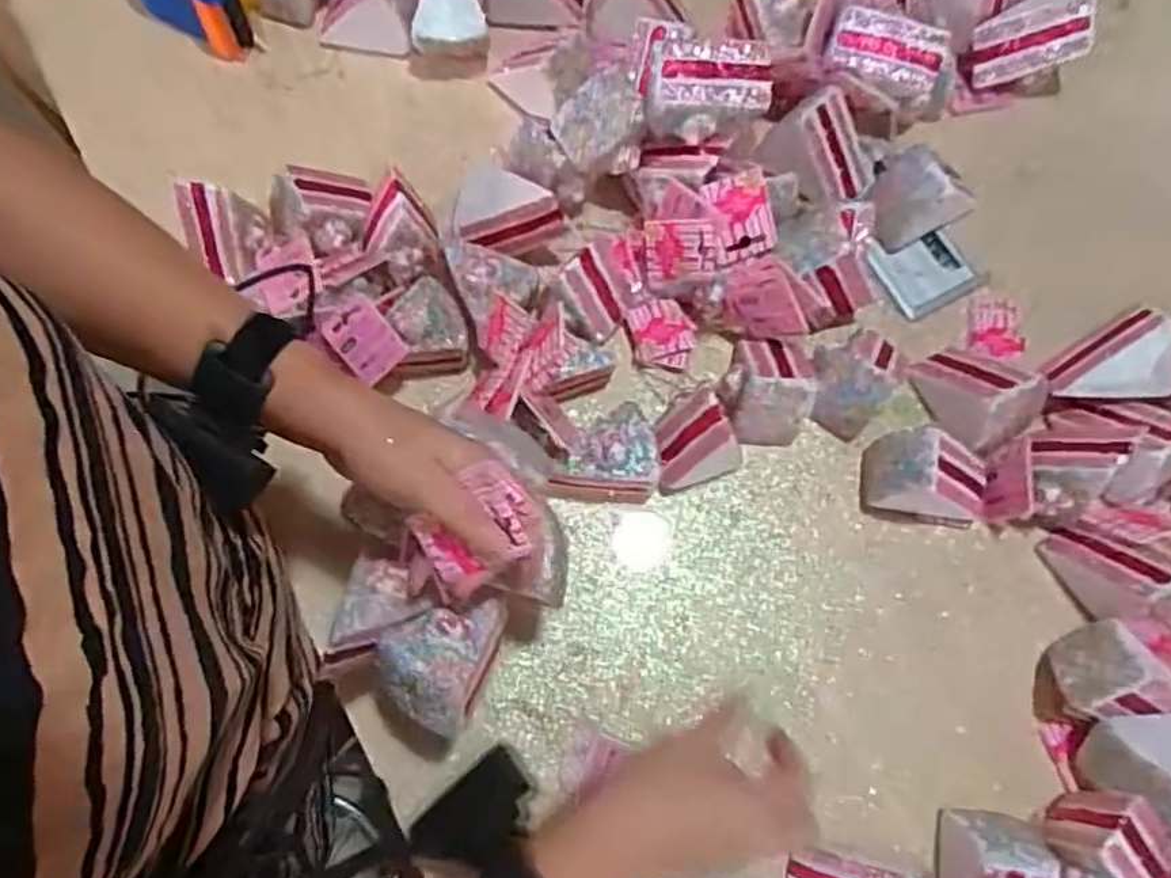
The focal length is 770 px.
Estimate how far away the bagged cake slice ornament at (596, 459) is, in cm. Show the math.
Edge pixels: (548, 471), (659, 471)
Actual size ~ 8.6 cm
Size in the image = 659 - 548 = 111 px
Distance from the camera = focal length * actual size / size in the image = 770 * 8.6 / 111 = 59.7 cm
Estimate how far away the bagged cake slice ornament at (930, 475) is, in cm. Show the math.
Edge pixels: (859, 475), (986, 475)
Actual size ~ 9.7 cm
Size in the image = 986 - 859 = 127 px
Distance from the camera = focal length * actual size / size in the image = 770 * 9.7 / 127 = 58.8 cm
